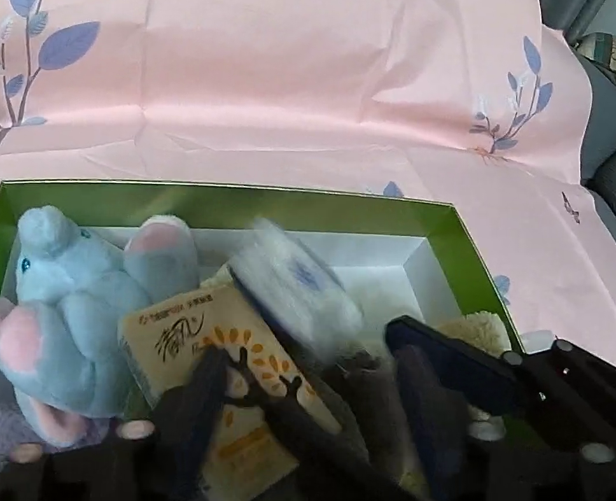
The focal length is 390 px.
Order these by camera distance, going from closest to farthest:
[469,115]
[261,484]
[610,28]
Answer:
[261,484] < [469,115] < [610,28]

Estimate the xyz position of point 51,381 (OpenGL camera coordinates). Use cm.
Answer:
(-9.0, -4.5, -11.0)

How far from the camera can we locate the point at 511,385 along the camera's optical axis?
4.25 inches

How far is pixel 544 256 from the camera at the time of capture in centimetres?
37.9

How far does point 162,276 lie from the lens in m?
0.142

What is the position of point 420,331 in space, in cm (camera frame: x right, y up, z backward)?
(3.9, -2.8, -13.0)

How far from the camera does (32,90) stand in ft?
0.886

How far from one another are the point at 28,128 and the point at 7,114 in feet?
0.166

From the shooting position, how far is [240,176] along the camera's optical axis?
0.300 metres

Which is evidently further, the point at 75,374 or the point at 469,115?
the point at 469,115

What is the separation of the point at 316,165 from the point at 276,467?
277 millimetres

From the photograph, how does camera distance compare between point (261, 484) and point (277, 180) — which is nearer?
point (261, 484)

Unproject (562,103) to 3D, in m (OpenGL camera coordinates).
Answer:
(0.403, 0.236, -0.492)

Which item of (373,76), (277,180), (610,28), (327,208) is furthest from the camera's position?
(610,28)

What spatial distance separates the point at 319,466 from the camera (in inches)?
3.42

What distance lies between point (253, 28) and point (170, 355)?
30.7 cm

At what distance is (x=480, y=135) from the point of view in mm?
478

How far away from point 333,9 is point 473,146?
0.273m

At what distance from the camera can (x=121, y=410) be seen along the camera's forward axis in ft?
0.432

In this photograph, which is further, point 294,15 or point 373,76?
point 373,76

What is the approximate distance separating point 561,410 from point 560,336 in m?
0.269

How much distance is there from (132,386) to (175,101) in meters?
0.291

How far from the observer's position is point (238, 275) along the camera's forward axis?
0.146m
